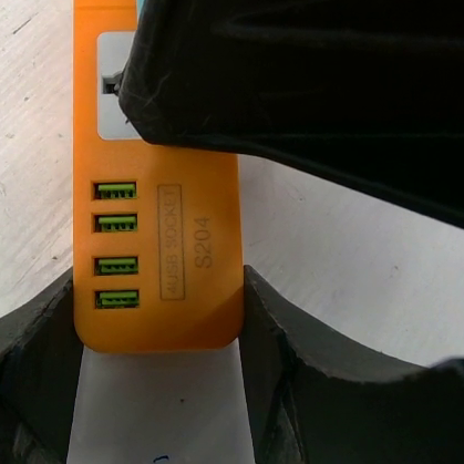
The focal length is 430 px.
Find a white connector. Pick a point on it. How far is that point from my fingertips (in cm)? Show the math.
Where the fingertips would meet: pixel (164, 273), depth ≈ 14.8 cm
White connector: pixel (113, 43), depth ≈ 12.7 cm
Forward = object depth - fingertip depth = 12.7 - 14.8 = -2.1 cm
Right of the fingertips ≈ -1.4 cm
Down from the fingertips ≈ -7.1 cm
Distance = sqrt(forward^2 + right^2 + down^2) = sqrt((-2.1)^2 + (-1.4)^2 + (-7.1)^2) = 7.5 cm
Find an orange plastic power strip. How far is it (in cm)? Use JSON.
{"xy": [157, 253], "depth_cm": 12.1}
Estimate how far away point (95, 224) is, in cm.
12.3
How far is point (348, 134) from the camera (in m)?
0.062
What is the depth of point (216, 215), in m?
0.123
